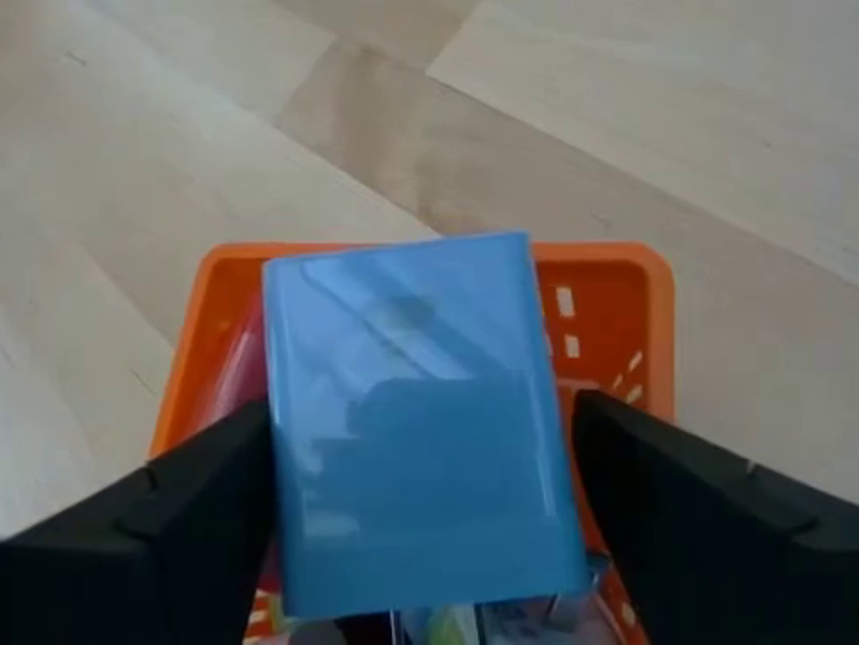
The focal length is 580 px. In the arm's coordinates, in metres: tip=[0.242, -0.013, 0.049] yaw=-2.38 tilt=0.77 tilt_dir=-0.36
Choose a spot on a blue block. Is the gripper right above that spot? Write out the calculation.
Blue block: pixel (412, 412)
Spot straight below the gripper: (438, 419)
Gap right in the image ~ 0.003 m
Gap up in the image ~ -0.003 m
Image right, in the arm's axes = (cos(yaw), sin(yaw)) = (cos(-2.38), sin(-2.38)) = (-0.724, -0.690)
Image up, in the arm's axes = (-sin(yaw), cos(yaw)) = (0.690, -0.724)
Move = gap right * image right + gap up * image up = 0.003 * (-0.724, -0.690) + (-0.003) * (0.690, -0.724) = (-0.004, 0.000) m
Goal = tip + move = (0.242, -0.013) + (-0.004, 0.000) = (0.238, -0.013) m
Distance to move = sqrt((-0.004)**2 + 0.000**2) = 0.004 m
Lined up (within 0.02 m)? 0.004 < 0.02, so yes
